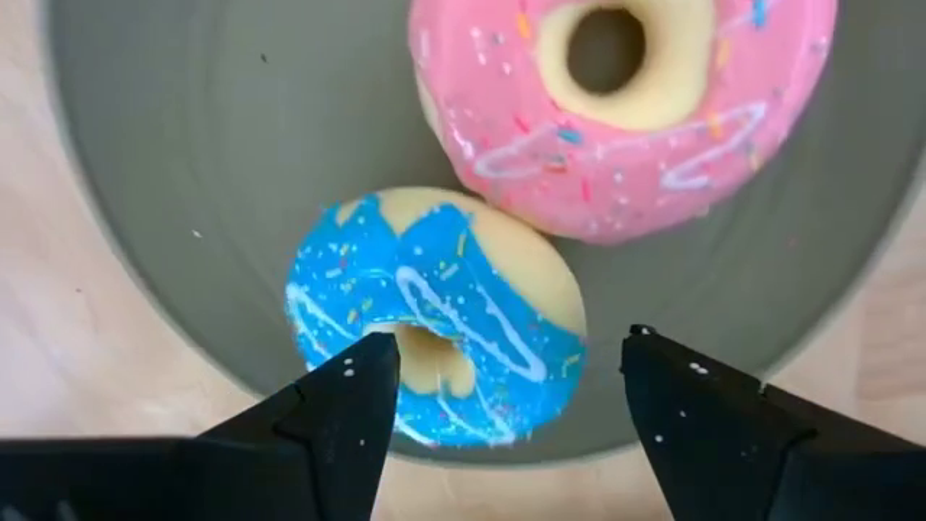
the grey plate @ x=190, y=174 forward distance from tips along the gripper's axis (mm): 36
left or right from the gripper to the grey plate @ x=190, y=174: left
